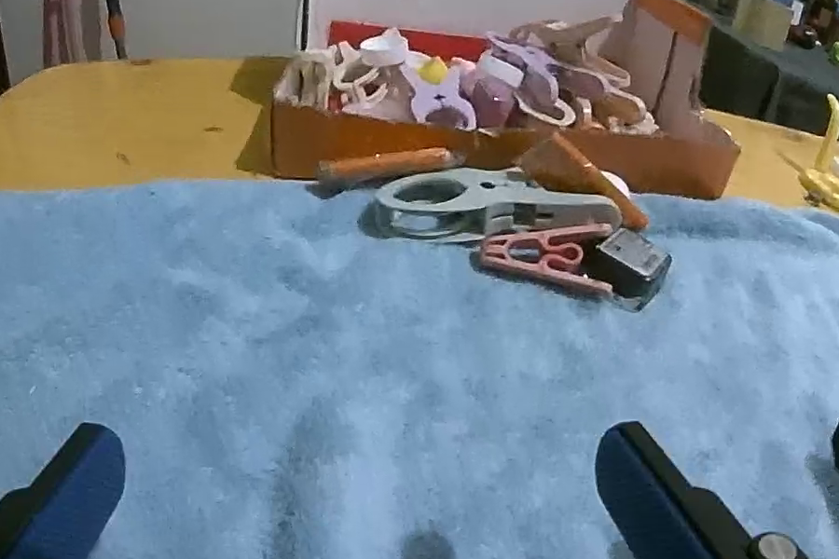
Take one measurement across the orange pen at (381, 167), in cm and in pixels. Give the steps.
Real span ≈ 6.9 cm
Endpoints: (317, 177), (458, 156)
Apparent span = √((458 − 317)² + (177 − 156)²) = 143 px
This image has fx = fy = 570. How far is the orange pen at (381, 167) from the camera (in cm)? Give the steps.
Depth = focal length × real span / apparent span = 570 × 6.9 / 143 = 27.5 cm
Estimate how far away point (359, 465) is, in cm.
17.5
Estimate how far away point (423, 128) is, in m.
0.275
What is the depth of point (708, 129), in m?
0.321
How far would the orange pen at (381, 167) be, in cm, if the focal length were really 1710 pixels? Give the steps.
Depth = focal length × real span / apparent span = 1710 × 6.9 / 143 = 82.5 cm
